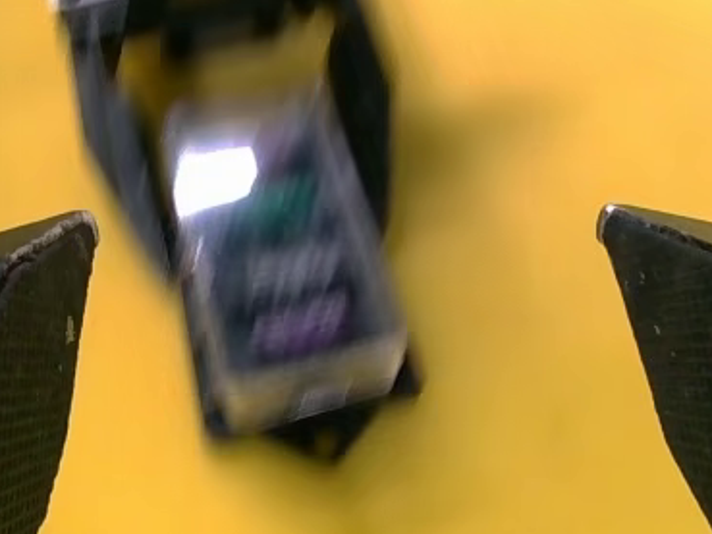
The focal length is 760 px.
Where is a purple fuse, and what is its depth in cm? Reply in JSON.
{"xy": [303, 330], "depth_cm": 15.0}
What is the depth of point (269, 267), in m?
0.16
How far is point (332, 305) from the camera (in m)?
0.15
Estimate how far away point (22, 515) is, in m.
0.07
